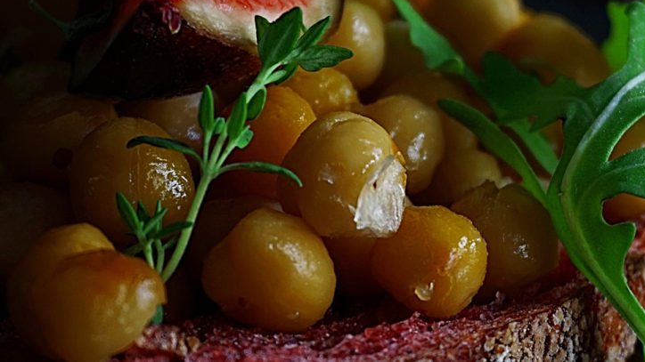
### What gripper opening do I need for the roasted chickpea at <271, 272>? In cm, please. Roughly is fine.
1 cm

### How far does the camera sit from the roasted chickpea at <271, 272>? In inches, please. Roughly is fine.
5 in

